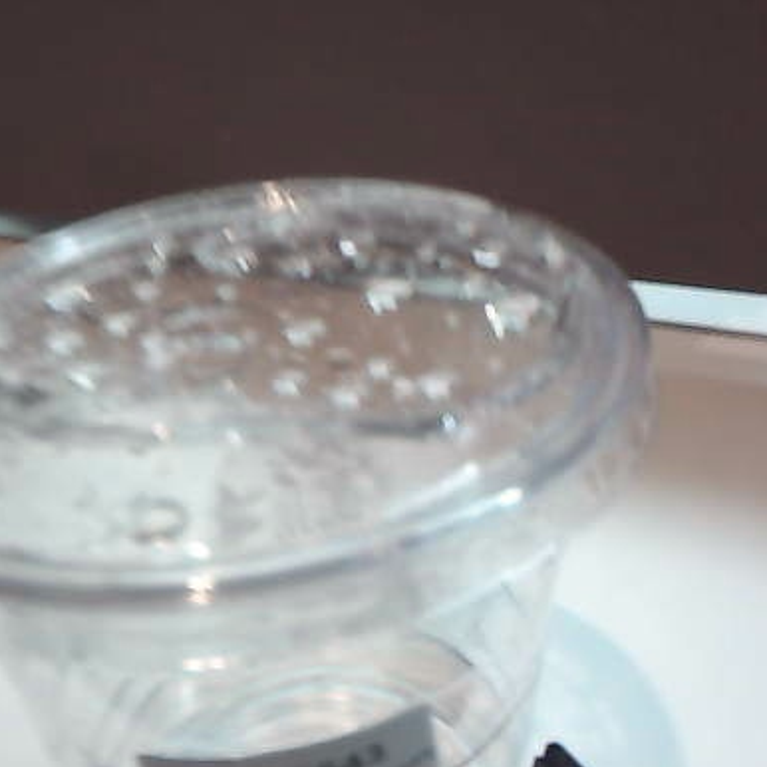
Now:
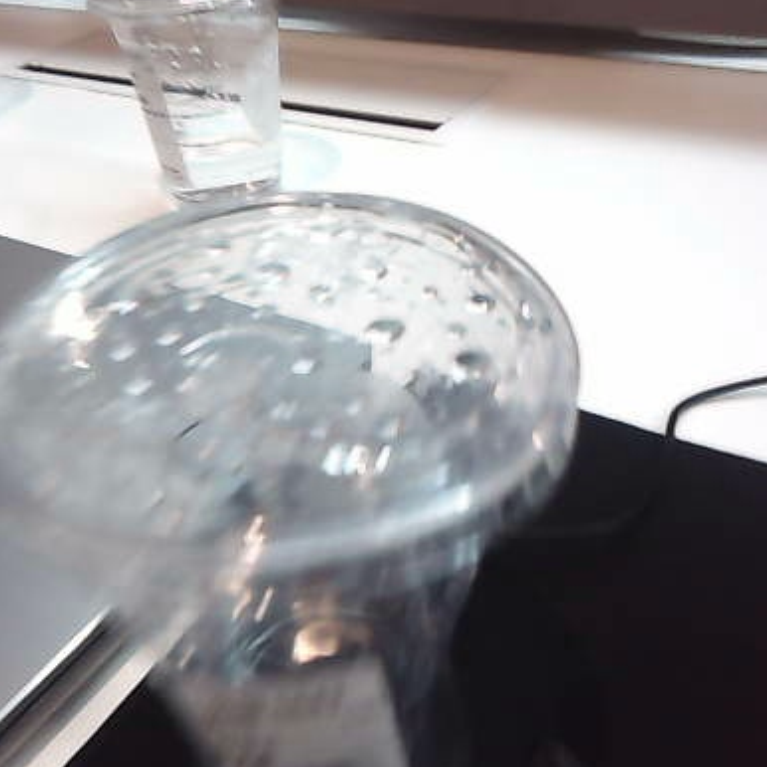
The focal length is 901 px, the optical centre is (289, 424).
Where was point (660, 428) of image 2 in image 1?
out of view
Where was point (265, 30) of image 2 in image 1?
out of view
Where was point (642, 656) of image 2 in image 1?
out of view
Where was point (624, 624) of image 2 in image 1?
out of view
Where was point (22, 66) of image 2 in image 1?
out of view
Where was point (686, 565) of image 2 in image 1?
out of view
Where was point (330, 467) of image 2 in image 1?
moved
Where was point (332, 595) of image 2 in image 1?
moved
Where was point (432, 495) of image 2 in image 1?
moved
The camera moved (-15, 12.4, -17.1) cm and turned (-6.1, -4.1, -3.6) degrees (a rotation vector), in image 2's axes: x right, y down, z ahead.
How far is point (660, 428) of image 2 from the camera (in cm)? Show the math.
Match in image 1: out of view, so can't triangulate
Depth by eye ≈ 29.7 cm
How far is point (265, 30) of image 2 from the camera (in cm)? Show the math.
Match in image 1: out of view, so can't triangulate
Depth by eye ≈ 41.9 cm
